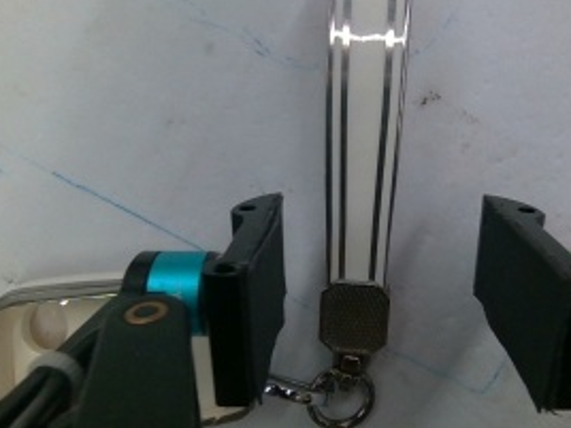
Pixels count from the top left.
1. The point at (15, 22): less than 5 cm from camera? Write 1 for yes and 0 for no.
0
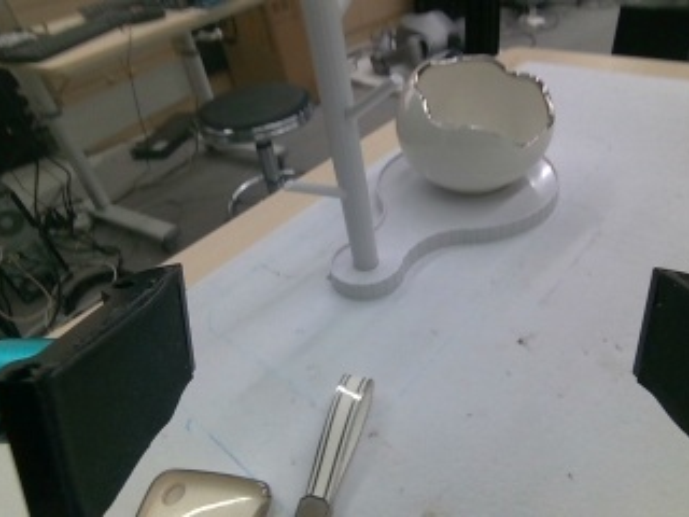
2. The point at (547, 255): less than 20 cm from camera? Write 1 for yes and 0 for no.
0
